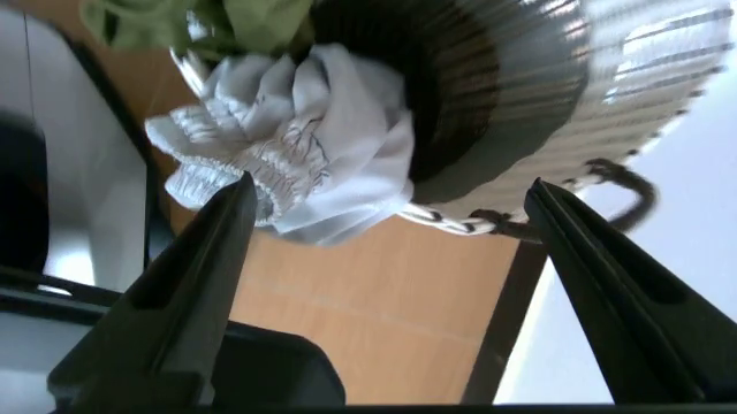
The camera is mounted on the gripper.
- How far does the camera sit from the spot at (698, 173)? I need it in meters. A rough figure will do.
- 0.63 m
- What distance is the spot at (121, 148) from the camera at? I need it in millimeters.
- 385 mm
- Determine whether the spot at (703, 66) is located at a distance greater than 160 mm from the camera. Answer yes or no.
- Yes
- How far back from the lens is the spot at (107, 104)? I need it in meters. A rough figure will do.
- 0.38 m
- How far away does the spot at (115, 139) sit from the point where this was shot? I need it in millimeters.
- 381 mm
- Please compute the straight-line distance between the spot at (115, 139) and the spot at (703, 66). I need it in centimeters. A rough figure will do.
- 63 cm
